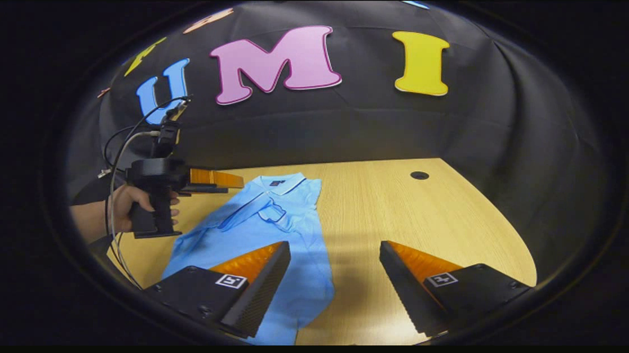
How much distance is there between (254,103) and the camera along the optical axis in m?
0.458

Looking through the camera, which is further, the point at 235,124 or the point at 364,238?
the point at 235,124

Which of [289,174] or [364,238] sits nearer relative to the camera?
[364,238]

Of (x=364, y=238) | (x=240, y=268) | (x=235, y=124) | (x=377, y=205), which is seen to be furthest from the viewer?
(x=235, y=124)

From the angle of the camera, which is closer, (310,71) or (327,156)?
(310,71)

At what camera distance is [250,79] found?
1.267 ft

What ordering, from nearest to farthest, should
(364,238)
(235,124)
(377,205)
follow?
(364,238) → (377,205) → (235,124)

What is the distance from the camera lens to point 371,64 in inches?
13.02

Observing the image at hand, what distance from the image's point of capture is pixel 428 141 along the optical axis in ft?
1.591

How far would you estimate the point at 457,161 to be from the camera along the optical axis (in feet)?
1.574

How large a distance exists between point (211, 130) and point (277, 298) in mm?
642

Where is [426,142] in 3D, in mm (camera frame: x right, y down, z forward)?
(387, -141, 491)

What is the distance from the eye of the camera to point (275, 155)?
62.1 cm

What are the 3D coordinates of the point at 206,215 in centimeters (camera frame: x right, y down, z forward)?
(-32.6, 12.3, 40.9)

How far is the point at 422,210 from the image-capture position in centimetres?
30.6

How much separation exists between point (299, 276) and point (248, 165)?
22.27 inches

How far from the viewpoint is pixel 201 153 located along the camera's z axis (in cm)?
64.1

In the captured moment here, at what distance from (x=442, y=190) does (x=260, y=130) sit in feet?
1.936

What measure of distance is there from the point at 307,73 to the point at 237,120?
11.48 inches

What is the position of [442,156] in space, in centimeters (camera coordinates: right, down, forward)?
(49.1, -9.8, 51.4)

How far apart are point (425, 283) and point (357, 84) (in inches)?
19.19

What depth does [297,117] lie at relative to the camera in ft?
1.628

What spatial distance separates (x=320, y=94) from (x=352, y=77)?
10.8cm
